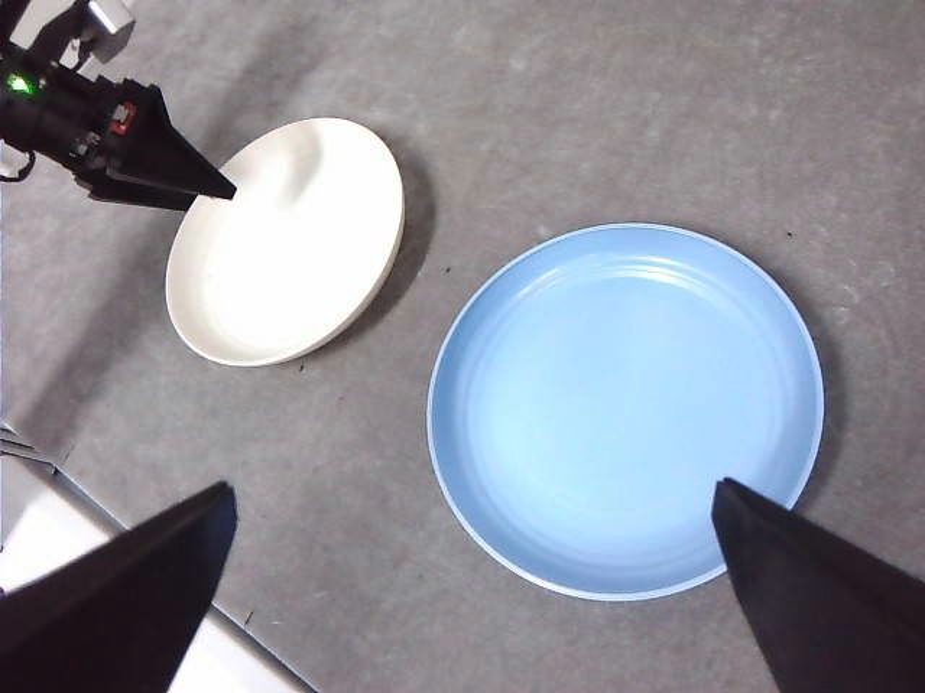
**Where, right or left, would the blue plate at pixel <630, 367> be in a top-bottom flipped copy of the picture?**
right

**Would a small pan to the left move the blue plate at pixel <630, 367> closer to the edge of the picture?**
yes

